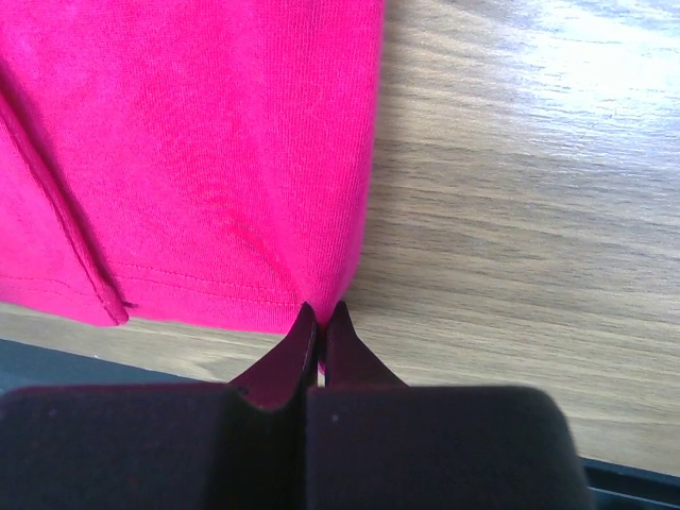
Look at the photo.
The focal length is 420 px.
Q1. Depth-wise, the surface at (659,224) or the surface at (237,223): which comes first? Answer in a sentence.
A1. Between the surface at (659,224) and the surface at (237,223), the one closer to the camera is the surface at (659,224).

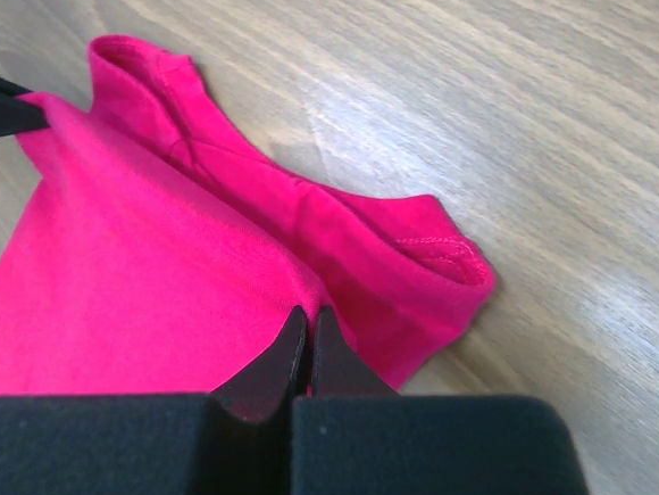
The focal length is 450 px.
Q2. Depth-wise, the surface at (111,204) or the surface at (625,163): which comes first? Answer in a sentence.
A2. Between the surface at (111,204) and the surface at (625,163), the one closer to the camera is the surface at (625,163).

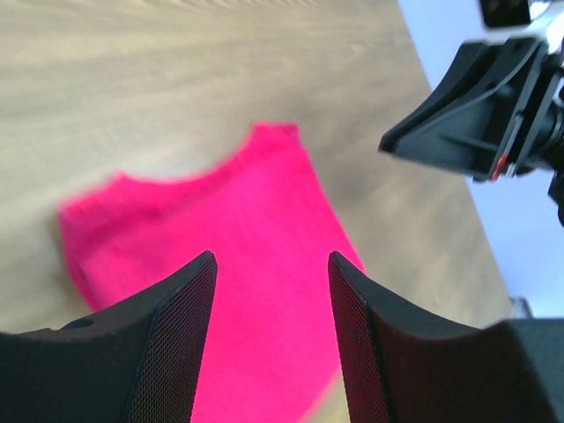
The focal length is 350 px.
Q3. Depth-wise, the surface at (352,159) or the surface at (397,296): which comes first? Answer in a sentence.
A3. Between the surface at (352,159) and the surface at (397,296), the one closer to the camera is the surface at (397,296).

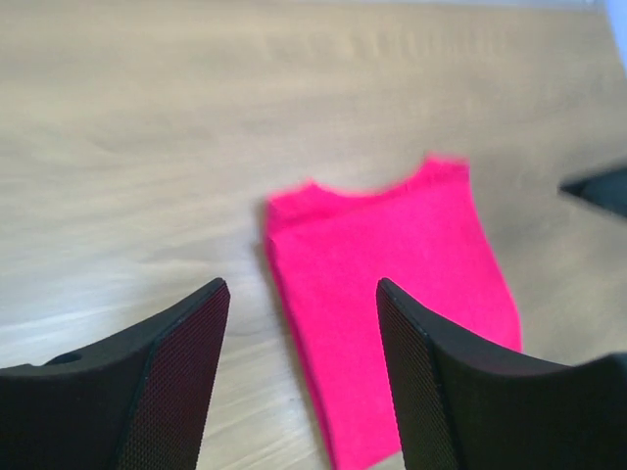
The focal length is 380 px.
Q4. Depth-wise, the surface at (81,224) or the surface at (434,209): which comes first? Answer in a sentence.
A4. Between the surface at (81,224) and the surface at (434,209), the one closer to the camera is the surface at (81,224).

